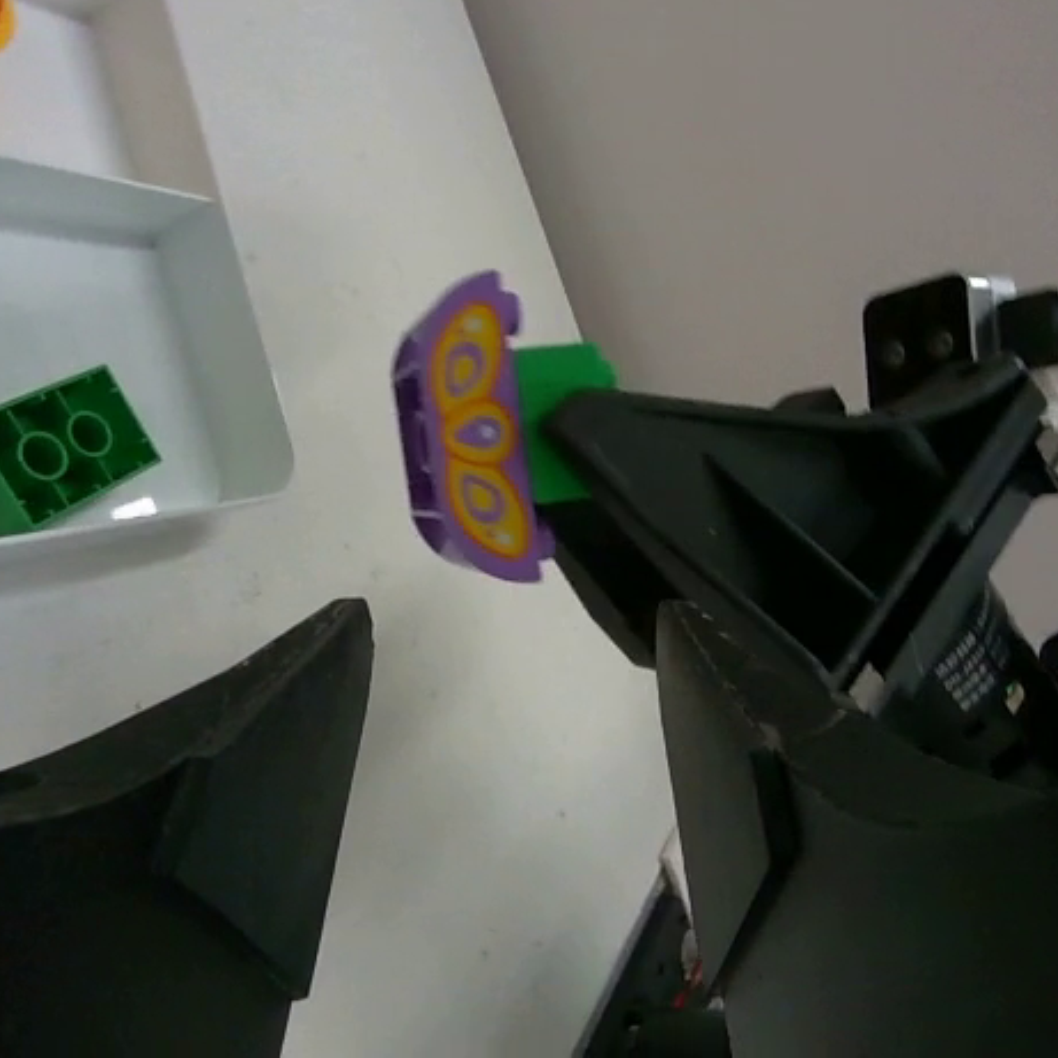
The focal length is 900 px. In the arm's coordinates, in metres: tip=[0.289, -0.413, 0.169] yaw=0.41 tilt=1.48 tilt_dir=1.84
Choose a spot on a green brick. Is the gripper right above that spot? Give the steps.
Green brick: at (33, 460)
Spot straight below the gripper: (4, 759)
Offset right in the picture ≈ -0.023 m, after correcting for the viewing angle (in raw pixels, the point is right of the landing spot)
Offset up in the picture ≈ 0.072 m
Picture right, in the arm's axes = (cos(yaw), sin(yaw)) = (cos(0.41), sin(0.41)) = (0.917, 0.399)
Picture up, in the arm's axes = (-sin(yaw), cos(yaw)) = (-0.399, 0.917)
Move = offset right × picture right + offset up × picture up = -0.023 × (0.917, 0.399) + 0.072 × (-0.399, 0.917) = (-0.050, 0.057) m
New position = tip + move = (0.289, -0.413) + (-0.050, 0.057) = (0.239, -0.356) m
Distance to move = √((-0.050)² + 0.057²) = 0.076 m
Lined up (within 0.02 m)? 0.076 ≥ 0.02, so no
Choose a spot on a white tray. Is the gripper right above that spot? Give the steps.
White tray: at (37, 271)
Spot straight below the gripper: (4, 759)
Offset right in the picture ≈ -0.035 m, after correcting for the viewing angle (in raw pixels, the point is right of the landing spot)
Offset up in the picture ≈ 0.138 m
Picture right, in the arm's axes = (cos(yaw), sin(yaw)) = (cos(0.41), sin(0.41)) = (0.917, 0.399)
Picture up, in the arm's axes = (-sin(yaw), cos(yaw)) = (-0.399, 0.917)
Move = offset right × picture right + offset up × picture up = -0.035 × (0.917, 0.399) + 0.138 × (-0.399, 0.917) = (-0.087, 0.113) m
New position = tip + move = (0.289, -0.413) + (-0.087, 0.113) = (0.202, -0.300) m
Distance to move = √((-0.087)² + 0.113²) = 0.143 m
Lined up (within 0.02 m)? 0.143 ≥ 0.02, so no
